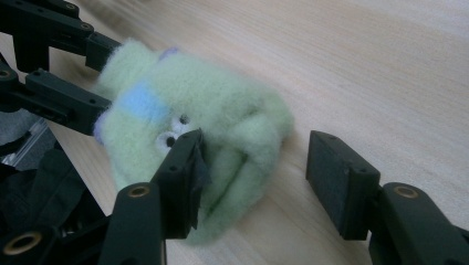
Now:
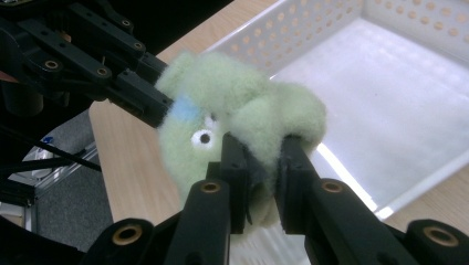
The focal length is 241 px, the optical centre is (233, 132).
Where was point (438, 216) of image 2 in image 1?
out of view
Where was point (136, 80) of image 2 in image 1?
moved
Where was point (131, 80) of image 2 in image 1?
moved
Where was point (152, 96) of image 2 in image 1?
moved
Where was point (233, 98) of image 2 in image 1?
moved
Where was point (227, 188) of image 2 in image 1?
on the gripper
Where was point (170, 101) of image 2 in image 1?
moved
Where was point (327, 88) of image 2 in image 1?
out of view
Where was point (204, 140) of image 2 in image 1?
moved
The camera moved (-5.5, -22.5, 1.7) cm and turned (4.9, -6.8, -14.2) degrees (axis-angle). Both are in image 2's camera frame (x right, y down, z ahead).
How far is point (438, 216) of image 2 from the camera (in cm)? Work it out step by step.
In image 1: out of view, so can't triangulate
Estimated depth ≈ 18.3 cm
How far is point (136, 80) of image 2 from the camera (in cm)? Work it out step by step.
In image 1: it moved, so can't triangulate
Estimated depth ≈ 13.9 cm
